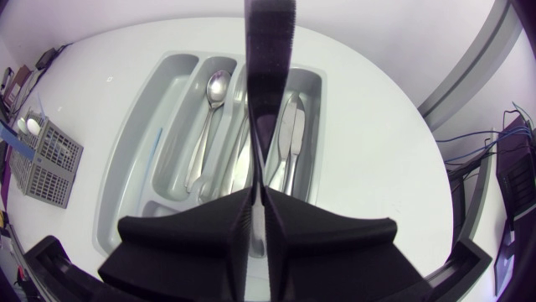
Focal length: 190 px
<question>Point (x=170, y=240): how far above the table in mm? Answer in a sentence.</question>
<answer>Its height is 212 mm.</answer>
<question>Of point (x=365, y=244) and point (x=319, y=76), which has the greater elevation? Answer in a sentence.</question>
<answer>It's point (x=365, y=244).</answer>
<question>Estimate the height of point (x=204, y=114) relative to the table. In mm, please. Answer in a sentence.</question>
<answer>It's 0 mm up.</answer>
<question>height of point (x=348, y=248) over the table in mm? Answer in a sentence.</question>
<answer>It's 209 mm up.</answer>
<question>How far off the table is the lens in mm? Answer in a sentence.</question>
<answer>It's 253 mm up.</answer>
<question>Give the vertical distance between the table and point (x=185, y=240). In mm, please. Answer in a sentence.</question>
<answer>Its height is 212 mm.</answer>
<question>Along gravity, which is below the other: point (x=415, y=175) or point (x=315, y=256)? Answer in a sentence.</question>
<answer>It's point (x=415, y=175).</answer>
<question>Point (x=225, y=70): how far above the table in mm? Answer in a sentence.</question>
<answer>Its height is 34 mm.</answer>
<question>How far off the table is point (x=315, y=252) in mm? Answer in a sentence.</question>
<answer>It's 208 mm up.</answer>
